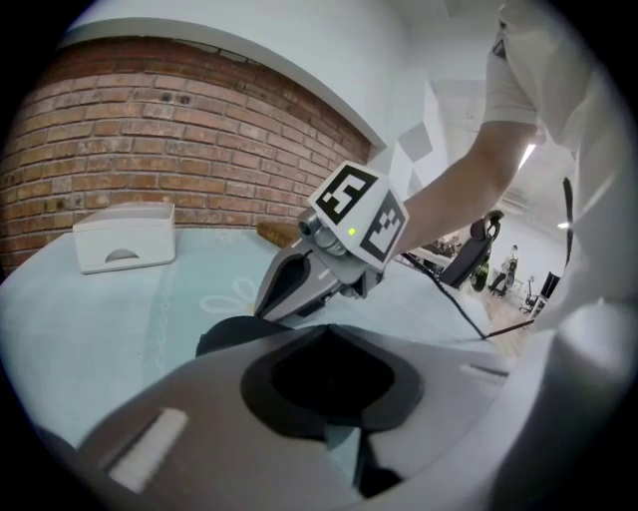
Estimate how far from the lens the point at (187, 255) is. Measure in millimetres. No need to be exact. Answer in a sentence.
Looking through the camera, the point at (187, 255) is about 264 millimetres away.
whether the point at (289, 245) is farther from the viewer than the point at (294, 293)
yes
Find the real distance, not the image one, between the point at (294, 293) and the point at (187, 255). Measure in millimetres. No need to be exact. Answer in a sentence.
The distance of the point at (294, 293) from the point at (187, 255) is about 288 millimetres.
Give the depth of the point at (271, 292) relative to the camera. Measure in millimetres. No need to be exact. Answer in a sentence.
The depth of the point at (271, 292) is 164 millimetres.
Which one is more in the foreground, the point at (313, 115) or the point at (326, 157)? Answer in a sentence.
Of the point at (326, 157) and the point at (313, 115), the one nearer the lens is the point at (313, 115).
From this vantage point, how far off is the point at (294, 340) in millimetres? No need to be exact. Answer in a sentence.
In camera coordinates, the point at (294, 340) has a depth of 79 millimetres.
